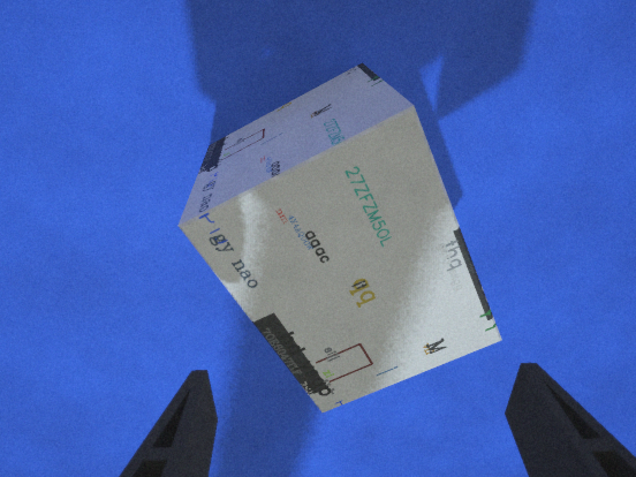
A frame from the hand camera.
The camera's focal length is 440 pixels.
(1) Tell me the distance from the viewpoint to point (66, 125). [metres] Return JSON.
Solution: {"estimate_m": 0.170}
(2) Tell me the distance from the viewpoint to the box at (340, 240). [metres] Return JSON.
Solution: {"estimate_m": 0.125}
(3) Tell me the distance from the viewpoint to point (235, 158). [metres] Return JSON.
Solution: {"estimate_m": 0.145}
